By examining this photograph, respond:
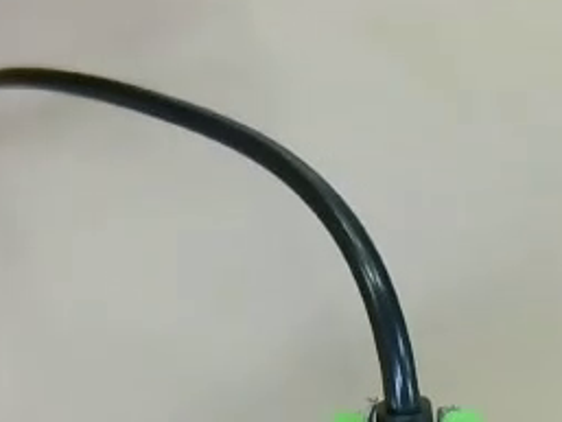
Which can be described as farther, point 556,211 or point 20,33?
point 20,33

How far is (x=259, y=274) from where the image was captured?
1.261ft

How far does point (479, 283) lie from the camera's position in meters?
0.372

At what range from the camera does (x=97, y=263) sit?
1.291ft

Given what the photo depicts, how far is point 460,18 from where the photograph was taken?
14.76 inches

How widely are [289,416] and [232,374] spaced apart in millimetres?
35

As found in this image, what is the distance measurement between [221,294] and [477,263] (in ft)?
0.410

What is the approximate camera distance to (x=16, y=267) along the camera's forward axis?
398 millimetres

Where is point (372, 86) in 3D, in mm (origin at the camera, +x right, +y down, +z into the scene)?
(44, -60, 379)

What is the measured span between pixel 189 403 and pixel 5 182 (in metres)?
0.148

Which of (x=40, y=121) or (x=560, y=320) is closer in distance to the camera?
(x=560, y=320)

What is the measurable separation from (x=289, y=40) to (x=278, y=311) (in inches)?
5.20

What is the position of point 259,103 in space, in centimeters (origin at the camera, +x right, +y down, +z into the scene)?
(-1.1, -5.2, 38.5)

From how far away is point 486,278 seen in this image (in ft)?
1.218

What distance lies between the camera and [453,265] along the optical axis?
37.3 cm

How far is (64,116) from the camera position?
39.6cm

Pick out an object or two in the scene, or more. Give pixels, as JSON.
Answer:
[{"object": "cable", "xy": [388, 353]}]

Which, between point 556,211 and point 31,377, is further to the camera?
point 31,377
